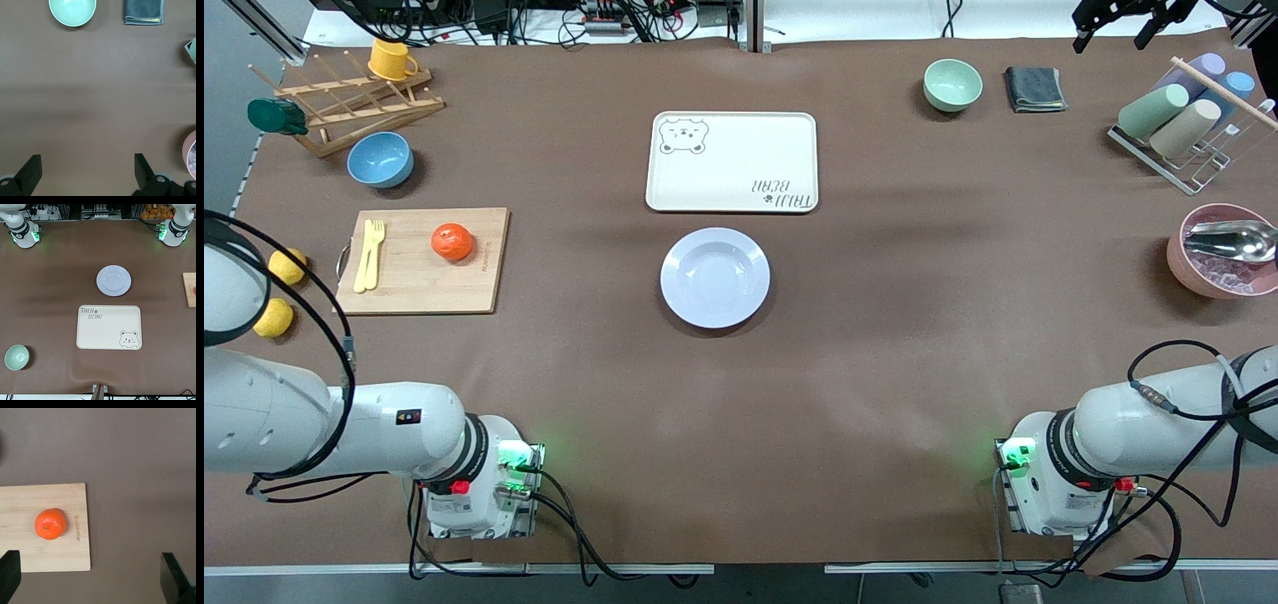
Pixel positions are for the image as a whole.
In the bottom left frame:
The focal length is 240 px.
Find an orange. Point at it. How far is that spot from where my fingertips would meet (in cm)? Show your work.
Where the fingertips would meet: at (91, 565), depth ≈ 16.4 cm
Orange: at (50, 524), depth ≈ 56.9 cm
Ahead = object depth − fingertip depth = 56.9 − 16.4 = 40.5 cm
Right of the fingertips ≈ -12.1 cm
Down from the fingertips ≈ 5.4 cm
Straight-line distance = √(ahead² + right² + down²) = √(40.5² + (-12.1)² + 5.4²) = 42.6 cm
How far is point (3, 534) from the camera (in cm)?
63.5
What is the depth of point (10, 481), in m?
0.628
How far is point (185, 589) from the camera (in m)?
0.114
